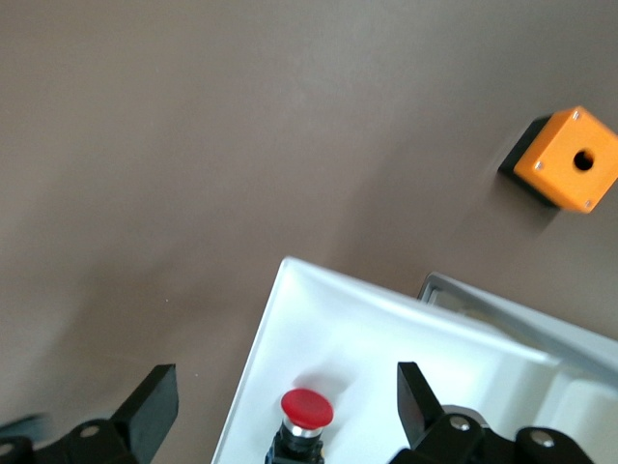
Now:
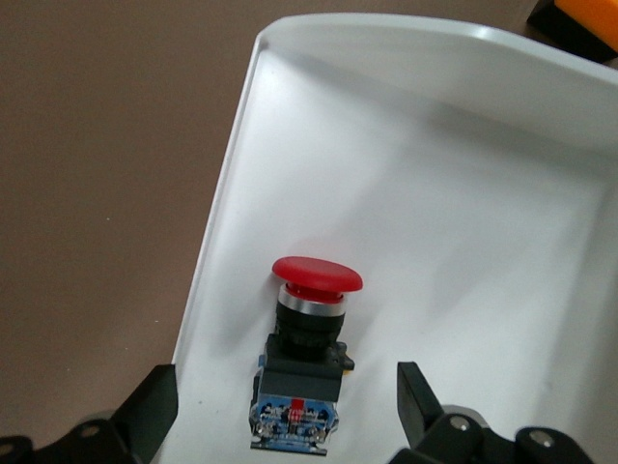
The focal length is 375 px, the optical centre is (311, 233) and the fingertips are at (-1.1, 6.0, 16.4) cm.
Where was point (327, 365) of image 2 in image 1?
[309, 461]
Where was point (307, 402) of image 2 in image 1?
out of view
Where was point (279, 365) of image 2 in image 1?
[281, 461]
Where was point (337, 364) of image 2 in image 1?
[314, 460]
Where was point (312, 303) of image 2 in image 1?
[301, 428]
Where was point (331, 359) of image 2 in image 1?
[311, 457]
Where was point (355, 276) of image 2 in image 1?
[329, 413]
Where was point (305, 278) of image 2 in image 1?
[298, 415]
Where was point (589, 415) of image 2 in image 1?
out of view
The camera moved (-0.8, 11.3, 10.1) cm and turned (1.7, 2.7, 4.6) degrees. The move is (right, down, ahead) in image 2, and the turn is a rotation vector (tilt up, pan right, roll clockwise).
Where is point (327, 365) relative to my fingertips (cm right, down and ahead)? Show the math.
Same point in image 1: (309, 461)
Lens distortion: small
Without the rotation = (309, 461) rotated by (-1.7, -2.7, -4.6) degrees = (310, 477)
Parallax in y = 477 - 365 = 112 px
Pixels from centre = 477 - 233 = 244 px
Depth = (focal length * move down - pixels from centre * move ahead) / parallax = (375 * 11.3 - 244 * 10.1) / 112 = (4237.5 - 2464.4) / 112 = 1773.1 / 112 = 15.8 cm
Right of the camera = (x - centre x) * depth / focal length = (327 - 311) * 15.8 / 375 = 0.7 cm
Down from the camera = (y - centre y) * depth / focal length = (365 - 233) * 15.8 / 375 = 5.6 cm
Offset = (right, down, depth) - fingertips = (0.7, 5.6, 15.8) - (-1.1, 6.0, 16.4) = (1.8, -0.4, -0.6) cm
Between the fingers? yes
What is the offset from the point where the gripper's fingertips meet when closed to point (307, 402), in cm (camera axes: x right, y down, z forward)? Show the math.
Same point in image 1: out of view, so can't triangulate
Depth ≈ 15.3 cm
Right of the camera = (x - centre x) * depth / focal length = (307 - 311) * 15.3 / 375 = -0.2 cm
Down from the camera = (y - centre y) * depth / focal length = (402 - 233) * 15.3 / 375 = 6.9 cm
Offset = (right, down, depth) - fingertips = (-0.2, 6.9, 15.3) - (-1.1, 6.0, 16.4) = (0.9, 0.9, -1.1) cm
Between the fingers? yes
